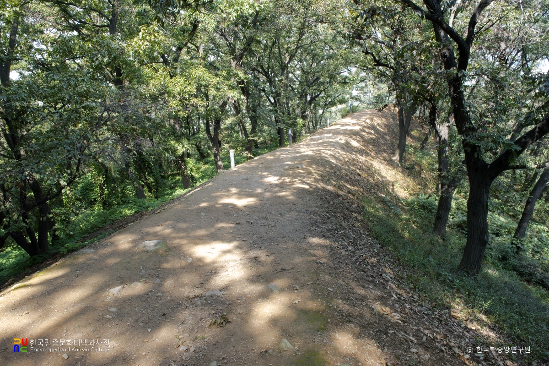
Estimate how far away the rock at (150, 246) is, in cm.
560.0
